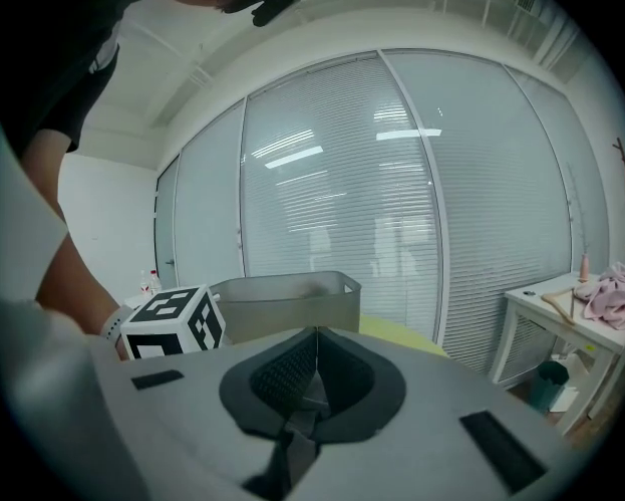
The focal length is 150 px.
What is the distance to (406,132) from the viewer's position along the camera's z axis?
556mm

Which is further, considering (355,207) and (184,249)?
(184,249)

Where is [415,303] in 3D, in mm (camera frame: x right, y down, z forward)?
(480, 250, 602)

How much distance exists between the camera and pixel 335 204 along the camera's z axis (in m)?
0.713

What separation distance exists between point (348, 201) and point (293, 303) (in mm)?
597

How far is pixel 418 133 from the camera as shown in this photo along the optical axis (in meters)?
0.531

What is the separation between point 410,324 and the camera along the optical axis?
609 millimetres

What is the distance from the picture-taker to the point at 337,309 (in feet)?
0.773

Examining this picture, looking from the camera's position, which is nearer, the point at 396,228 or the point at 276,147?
the point at 396,228

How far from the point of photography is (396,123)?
569mm

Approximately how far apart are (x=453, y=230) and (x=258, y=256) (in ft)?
3.356

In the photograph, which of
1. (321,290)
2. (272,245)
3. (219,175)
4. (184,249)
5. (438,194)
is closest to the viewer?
(321,290)

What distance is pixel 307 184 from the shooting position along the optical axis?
757 mm

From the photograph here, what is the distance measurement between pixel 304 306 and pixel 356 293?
0.091 m

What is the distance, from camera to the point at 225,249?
97.1 centimetres

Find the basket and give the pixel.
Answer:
(285, 300)

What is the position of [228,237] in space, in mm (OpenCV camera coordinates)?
(-572, -88, 955)

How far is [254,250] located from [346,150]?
765mm
